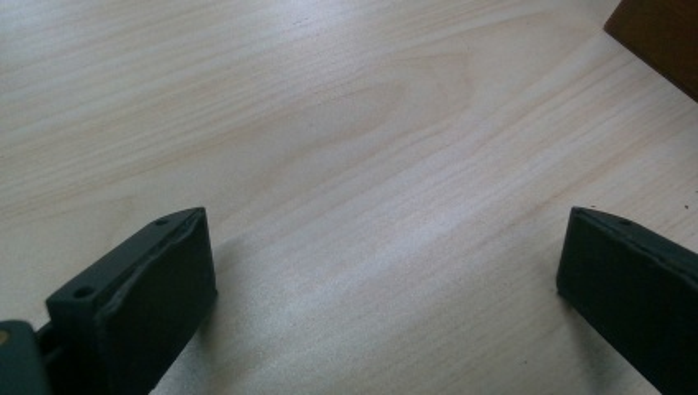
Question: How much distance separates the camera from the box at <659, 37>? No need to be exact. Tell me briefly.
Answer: The camera is separated from the box at <659, 37> by 5 inches.

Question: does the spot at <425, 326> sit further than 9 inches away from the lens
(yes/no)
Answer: no

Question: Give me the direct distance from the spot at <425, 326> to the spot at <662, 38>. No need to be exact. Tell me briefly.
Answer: The straight-line distance between the spot at <425, 326> and the spot at <662, 38> is 5 inches.

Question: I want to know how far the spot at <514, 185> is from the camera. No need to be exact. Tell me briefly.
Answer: The spot at <514, 185> sits 5 inches from the camera.

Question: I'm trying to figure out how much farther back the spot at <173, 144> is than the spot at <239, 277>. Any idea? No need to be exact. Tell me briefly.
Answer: Measured from the camera, the spot at <173, 144> sits behind the spot at <239, 277> by 1 inch.

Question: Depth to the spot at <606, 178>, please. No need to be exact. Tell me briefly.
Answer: In this image, the depth of the spot at <606, 178> is roughly 4 inches.

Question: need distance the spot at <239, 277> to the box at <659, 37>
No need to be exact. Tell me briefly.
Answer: The distance from the spot at <239, 277> to the box at <659, 37> is 7 inches.

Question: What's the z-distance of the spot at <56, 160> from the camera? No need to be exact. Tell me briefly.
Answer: The z-distance from the camera to the spot at <56, 160> is 5 inches.

